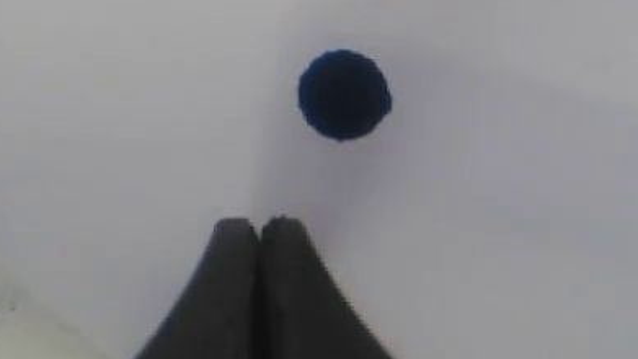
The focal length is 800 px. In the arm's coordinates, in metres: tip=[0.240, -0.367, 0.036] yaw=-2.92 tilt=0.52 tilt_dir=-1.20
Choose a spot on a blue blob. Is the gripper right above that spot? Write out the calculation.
Blue blob: at (341, 92)
Going straight down, the gripper lands at: (264, 268)
Error right in the image ≈ 0.014 m
Error up in the image ≈ 0.031 m
Image right, in the arm's axes = (cos(yaw), sin(yaw)) = (cos(-2.92), sin(-2.92)) = (-0.976, -0.220)
Image up, in the arm's axes = (-sin(yaw), cos(yaw)) = (0.220, -0.976)
Move = error right * image right + error up * image up = 0.014 * (-0.976, -0.220) + 0.031 * (0.220, -0.976) = (-0.007, -0.033) m
Target = tip + move = (0.240, -0.367) + (-0.007, -0.033) = (0.233, -0.400) m
Distance to move = sqrt((-0.007)^2 + (-0.033)^2) = 0.034 m
Lined up (within 0.02 m)? 0.034 >= 0.02, so no
